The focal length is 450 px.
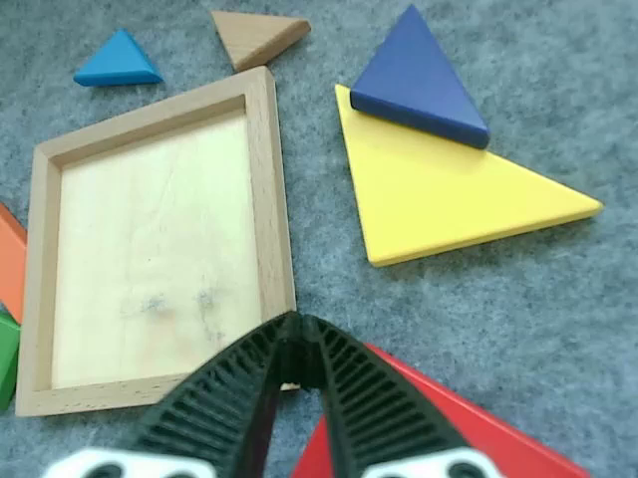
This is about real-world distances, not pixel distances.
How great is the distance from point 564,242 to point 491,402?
0.168 feet

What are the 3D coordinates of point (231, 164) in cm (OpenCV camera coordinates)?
(-3.9, -3.0, 17.8)

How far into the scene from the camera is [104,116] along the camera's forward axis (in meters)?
0.210

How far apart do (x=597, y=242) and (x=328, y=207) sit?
0.276 feet

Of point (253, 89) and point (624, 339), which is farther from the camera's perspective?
point (253, 89)

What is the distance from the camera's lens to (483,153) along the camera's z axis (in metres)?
0.139

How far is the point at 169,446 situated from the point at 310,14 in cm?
16.7

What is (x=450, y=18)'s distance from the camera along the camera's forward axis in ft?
0.531

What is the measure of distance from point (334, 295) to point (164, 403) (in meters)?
0.074

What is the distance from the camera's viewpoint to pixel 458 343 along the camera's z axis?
5.34 inches

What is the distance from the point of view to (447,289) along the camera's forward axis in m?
0.140

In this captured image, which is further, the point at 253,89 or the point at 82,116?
the point at 82,116

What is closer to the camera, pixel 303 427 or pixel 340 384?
pixel 340 384

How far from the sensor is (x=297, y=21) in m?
0.176

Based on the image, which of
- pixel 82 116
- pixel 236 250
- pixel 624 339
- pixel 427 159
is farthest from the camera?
pixel 82 116

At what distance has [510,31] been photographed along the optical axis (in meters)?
0.153

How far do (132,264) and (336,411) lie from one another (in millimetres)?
127

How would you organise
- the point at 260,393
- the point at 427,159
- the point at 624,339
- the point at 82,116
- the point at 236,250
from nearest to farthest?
1. the point at 260,393
2. the point at 624,339
3. the point at 427,159
4. the point at 236,250
5. the point at 82,116

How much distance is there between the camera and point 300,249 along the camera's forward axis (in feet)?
0.526

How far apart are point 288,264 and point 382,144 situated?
52 mm

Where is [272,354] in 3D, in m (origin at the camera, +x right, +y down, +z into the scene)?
(-0.014, 0.027, 0.105)

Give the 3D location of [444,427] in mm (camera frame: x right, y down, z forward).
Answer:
(21, 35, 85)

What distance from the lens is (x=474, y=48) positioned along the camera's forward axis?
15.6cm
